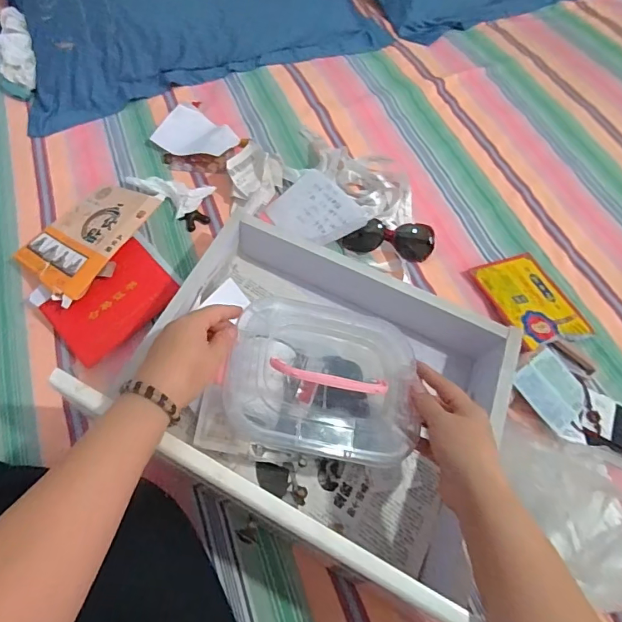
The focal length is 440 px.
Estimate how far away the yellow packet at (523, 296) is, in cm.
62.7
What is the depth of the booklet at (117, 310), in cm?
60.1
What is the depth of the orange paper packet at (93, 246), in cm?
63.1
